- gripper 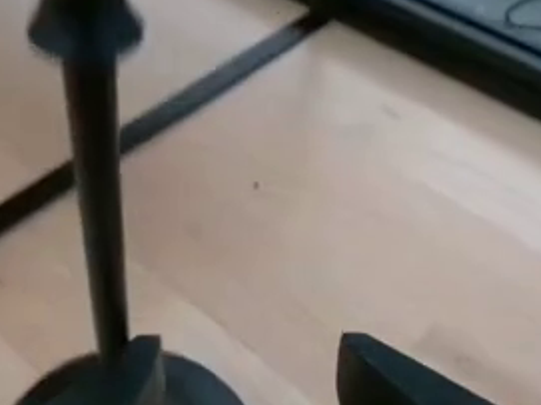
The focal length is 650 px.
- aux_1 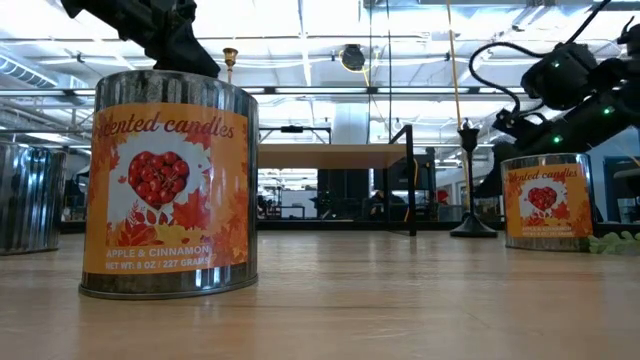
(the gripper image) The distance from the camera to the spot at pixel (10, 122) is 9.5 inches.
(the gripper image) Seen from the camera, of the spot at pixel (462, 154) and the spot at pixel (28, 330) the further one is the spot at pixel (462, 154).
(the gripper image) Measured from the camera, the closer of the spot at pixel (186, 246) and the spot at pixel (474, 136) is the spot at pixel (186, 246).
